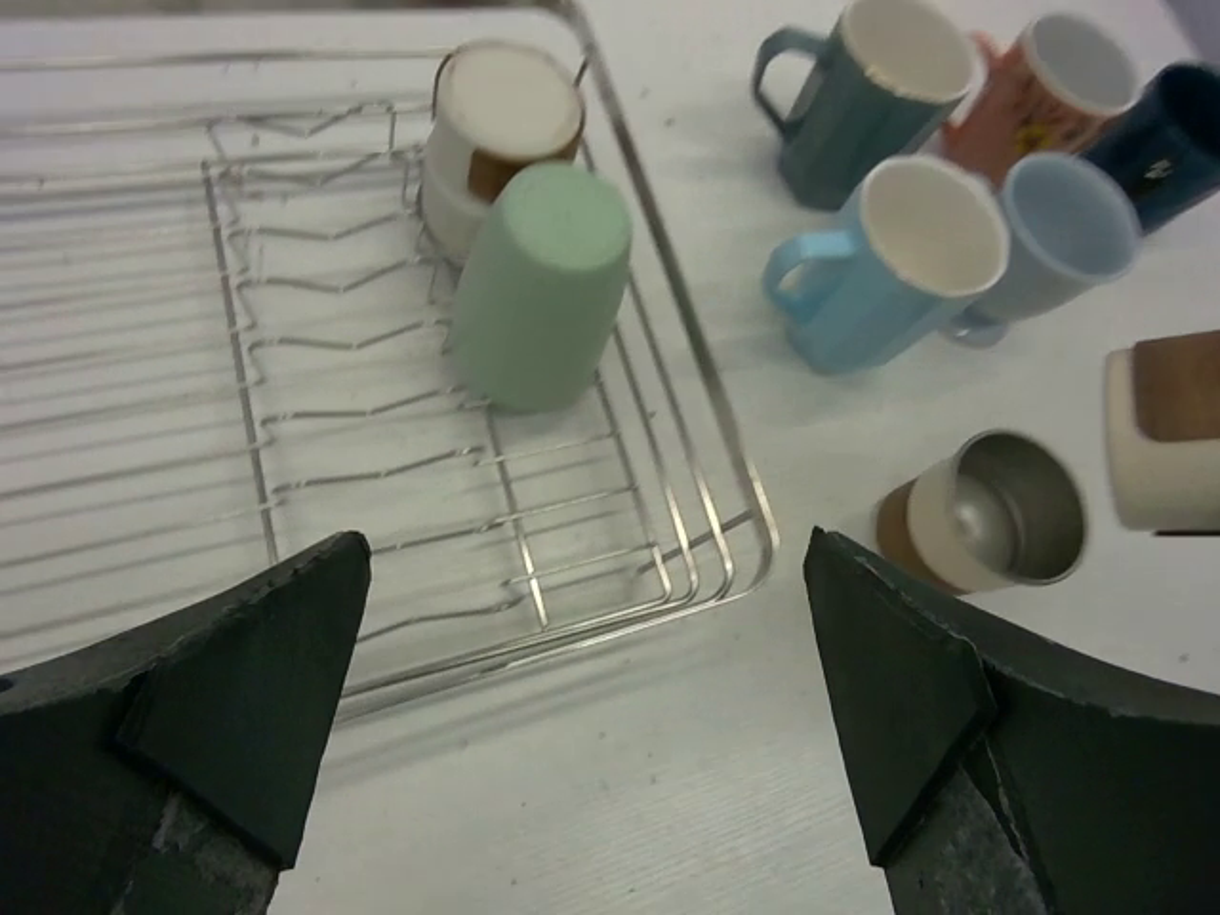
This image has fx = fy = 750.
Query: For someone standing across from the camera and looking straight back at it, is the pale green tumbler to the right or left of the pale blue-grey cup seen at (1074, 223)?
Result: Right
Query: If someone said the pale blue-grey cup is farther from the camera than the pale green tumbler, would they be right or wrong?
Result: Right
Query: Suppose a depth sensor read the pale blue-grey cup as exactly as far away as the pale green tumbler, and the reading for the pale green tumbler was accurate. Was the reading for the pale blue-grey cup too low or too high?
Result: Too low
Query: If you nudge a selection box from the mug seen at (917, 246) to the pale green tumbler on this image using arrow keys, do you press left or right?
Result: Left
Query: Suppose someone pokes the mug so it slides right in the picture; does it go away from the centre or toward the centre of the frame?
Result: Away from the centre
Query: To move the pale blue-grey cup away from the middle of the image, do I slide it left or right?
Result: Right
